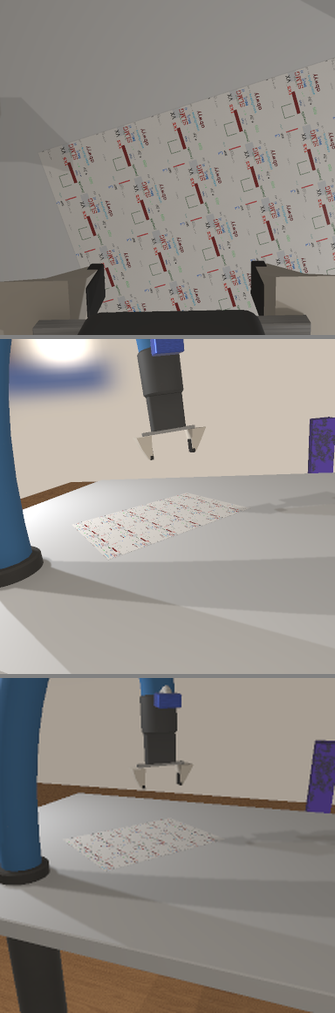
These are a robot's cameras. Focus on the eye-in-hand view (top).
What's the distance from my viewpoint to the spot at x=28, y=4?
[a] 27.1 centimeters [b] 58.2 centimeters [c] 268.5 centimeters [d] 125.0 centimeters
[a]
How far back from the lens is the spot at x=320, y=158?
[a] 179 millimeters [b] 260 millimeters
[b]
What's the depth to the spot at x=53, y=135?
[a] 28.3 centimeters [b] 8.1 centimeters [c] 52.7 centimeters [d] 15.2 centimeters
[a]
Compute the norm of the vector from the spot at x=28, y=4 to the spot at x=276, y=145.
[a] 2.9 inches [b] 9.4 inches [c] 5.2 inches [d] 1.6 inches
[b]
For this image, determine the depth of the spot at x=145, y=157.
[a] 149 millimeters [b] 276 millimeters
[b]
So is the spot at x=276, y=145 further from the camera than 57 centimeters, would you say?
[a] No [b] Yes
[a]
